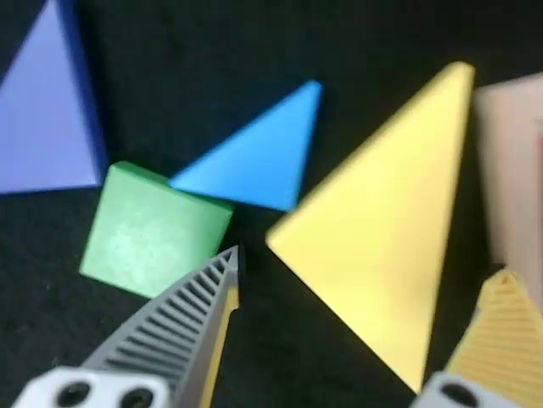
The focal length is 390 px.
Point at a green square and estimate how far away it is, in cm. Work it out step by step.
Position in the image: (148, 230)
Endpoints: (95, 214), (211, 257)
Span in the image = sqrt((211 - 95)^2 + (257 - 214)^2) = 124 px
Actual span: about 3.3 cm
Distance = focal length * actual span / span in the image = 390 * 3.3 / 124 = 10.4 cm
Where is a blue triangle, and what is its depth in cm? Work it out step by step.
Position in the image: (255, 157)
Endpoints: (241, 129), (294, 204)
Span in the image = sqrt((294 - 241)^2 + (204 - 129)^2) = 92 px
Actual span: about 2.4 cm
Distance = focal length * actual span / span in the image = 390 * 2.4 / 92 = 10.2 cm
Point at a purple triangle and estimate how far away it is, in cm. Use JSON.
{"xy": [43, 111], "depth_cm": 9.9}
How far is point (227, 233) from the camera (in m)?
0.114
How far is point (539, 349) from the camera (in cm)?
8.4
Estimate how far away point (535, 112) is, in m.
0.094
